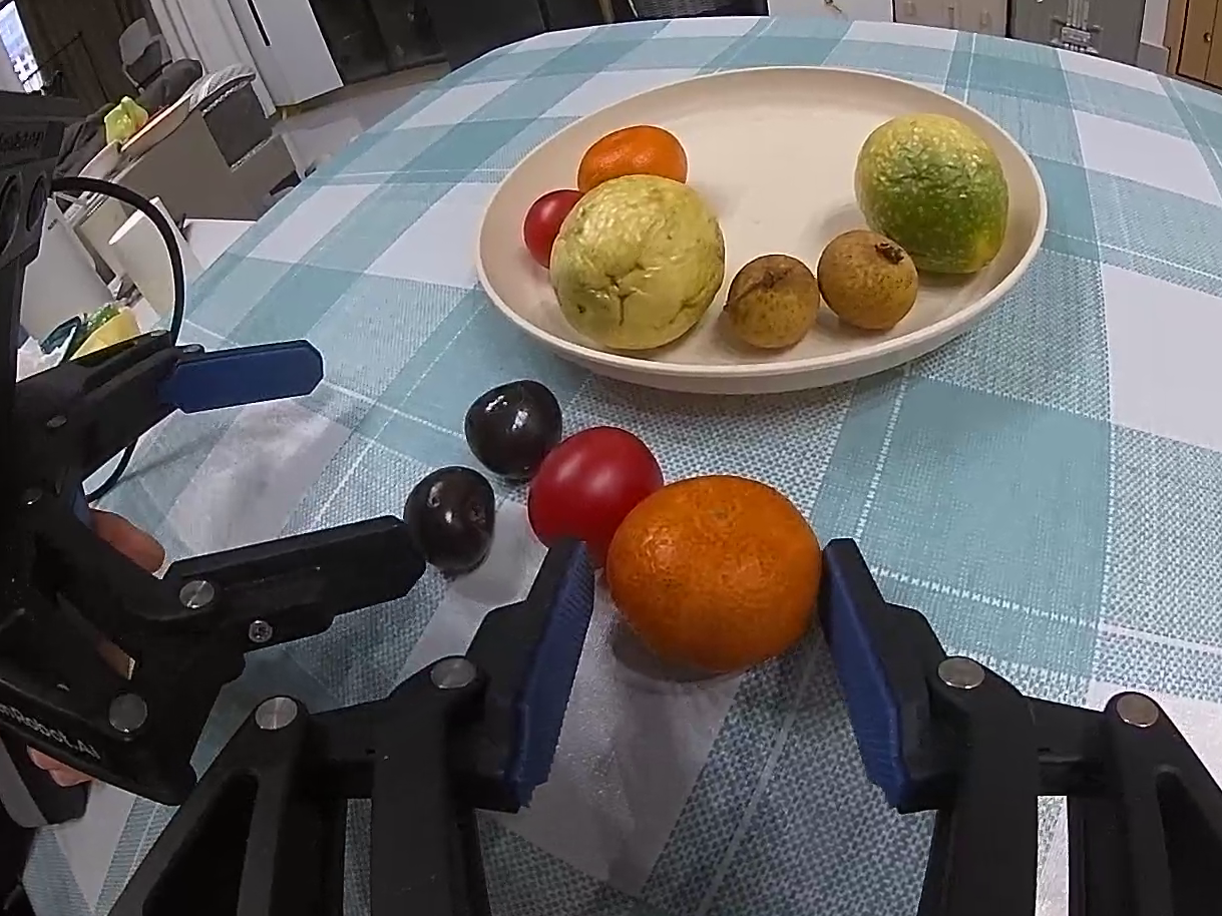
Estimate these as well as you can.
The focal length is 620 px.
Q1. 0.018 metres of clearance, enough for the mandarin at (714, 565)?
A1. no

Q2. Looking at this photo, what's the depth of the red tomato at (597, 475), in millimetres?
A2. Close to 136 millimetres.

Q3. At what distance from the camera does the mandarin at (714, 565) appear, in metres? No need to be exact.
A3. Somewhere near 0.10 metres.

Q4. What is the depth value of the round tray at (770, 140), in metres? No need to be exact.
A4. 0.27 metres or so.

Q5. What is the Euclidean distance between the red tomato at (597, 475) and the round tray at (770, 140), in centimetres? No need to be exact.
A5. ~20 centimetres

